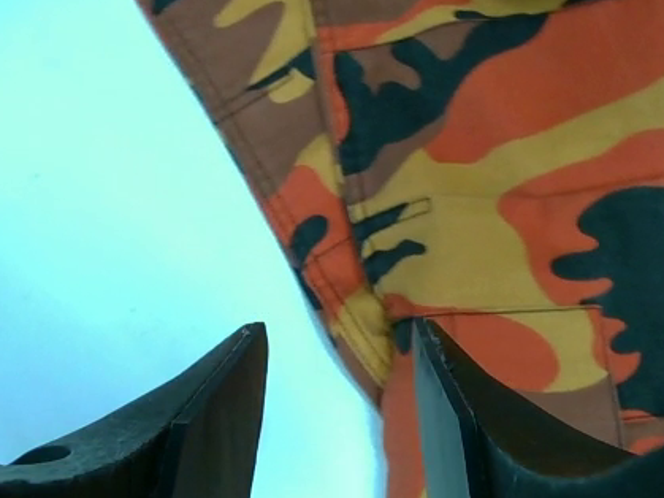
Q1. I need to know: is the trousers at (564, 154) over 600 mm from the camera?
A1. no

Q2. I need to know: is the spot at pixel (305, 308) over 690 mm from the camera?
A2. no

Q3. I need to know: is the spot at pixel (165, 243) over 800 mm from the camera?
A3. no

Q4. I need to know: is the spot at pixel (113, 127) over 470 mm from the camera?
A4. no

